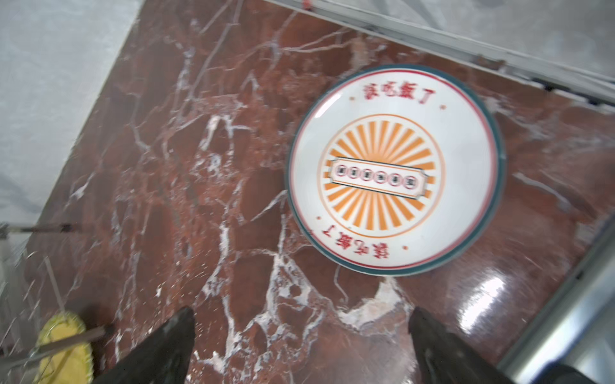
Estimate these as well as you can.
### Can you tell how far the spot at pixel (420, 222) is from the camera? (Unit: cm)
18.7 cm.

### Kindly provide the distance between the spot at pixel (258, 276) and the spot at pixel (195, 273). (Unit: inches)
3.8 in.

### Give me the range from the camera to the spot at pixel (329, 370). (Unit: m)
0.206 m.

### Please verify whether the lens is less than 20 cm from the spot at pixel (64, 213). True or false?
False.

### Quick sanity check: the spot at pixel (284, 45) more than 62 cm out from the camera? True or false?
False.

